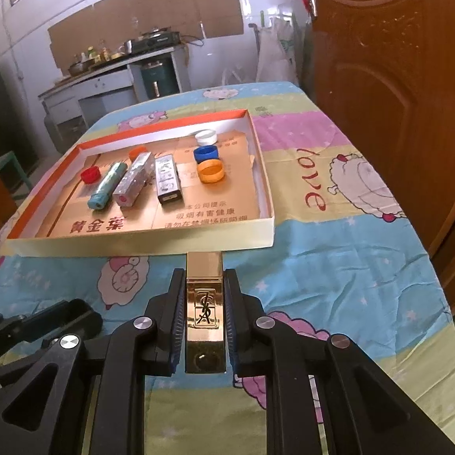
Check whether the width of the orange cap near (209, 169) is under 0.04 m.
Yes
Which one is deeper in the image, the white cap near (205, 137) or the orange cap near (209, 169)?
The white cap
